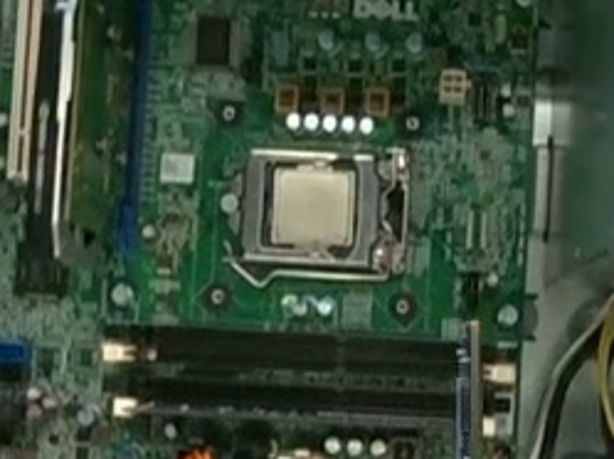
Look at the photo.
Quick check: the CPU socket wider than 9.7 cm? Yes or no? No
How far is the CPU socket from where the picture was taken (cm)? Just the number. 39.4
